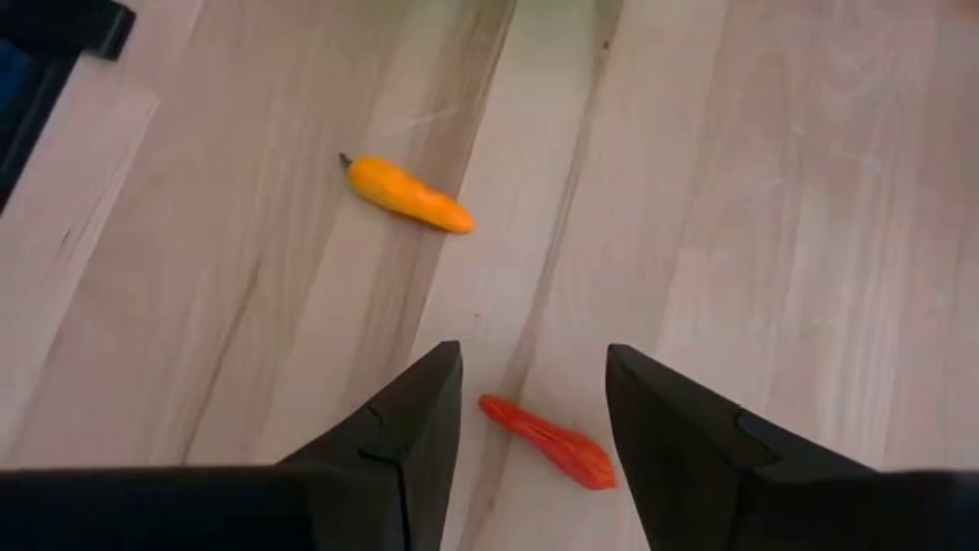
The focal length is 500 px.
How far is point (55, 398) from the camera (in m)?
0.192
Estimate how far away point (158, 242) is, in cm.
20.4
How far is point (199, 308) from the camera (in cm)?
19.9
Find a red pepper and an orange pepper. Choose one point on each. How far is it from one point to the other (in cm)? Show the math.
Red pepper: at (575, 453), depth ~ 18.0 cm
Orange pepper: at (386, 184), depth ~ 19.5 cm
Gap across the image ~ 12.4 cm
Depth gap = 19.5 - 18.0 = 1.5 cm
Distance = sqrt(gap across the image**2 + depth gap**2) = sqrt(12.4**2 + 1.5**2) = 12.5 cm
